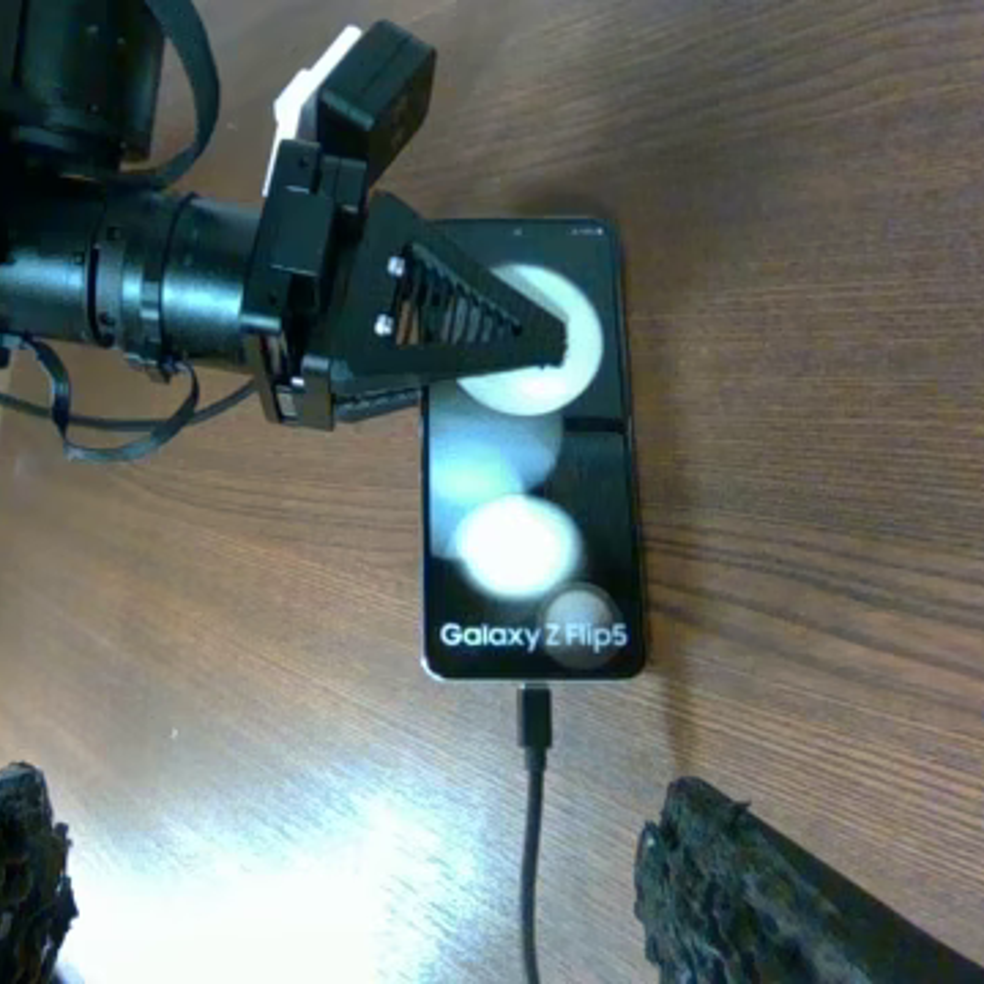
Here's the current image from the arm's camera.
<question>From the tips of the fingers, how far forward along the approach axis is the phone?
A: 0.384 m
B: 0.712 m
C: 0.207 m
D: 1.320 m</question>
<answer>C</answer>
<question>sideways offset the phone vs gripper
A: 0.055 m to the right
B: 0.055 m to the left</question>
<answer>A</answer>
